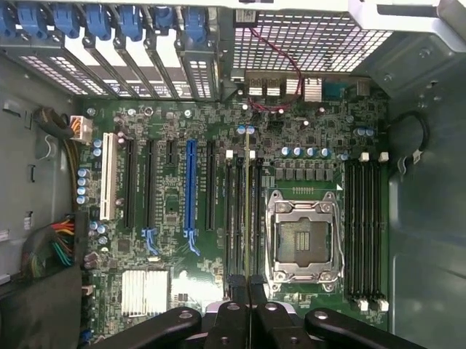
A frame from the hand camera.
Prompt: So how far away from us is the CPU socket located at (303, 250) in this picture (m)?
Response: 0.292 m

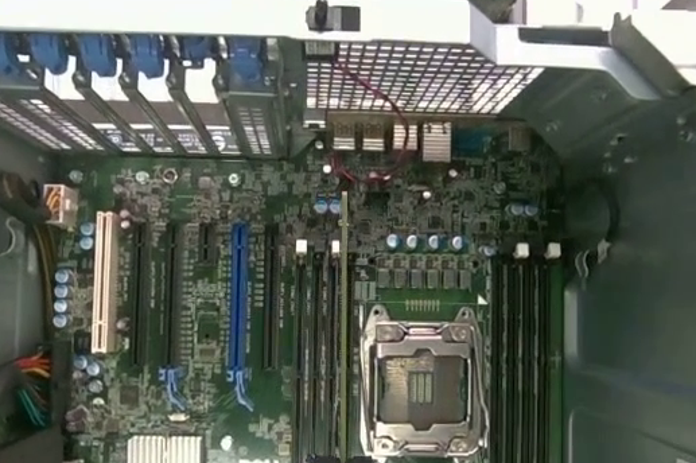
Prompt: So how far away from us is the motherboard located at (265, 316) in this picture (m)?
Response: 0.327 m

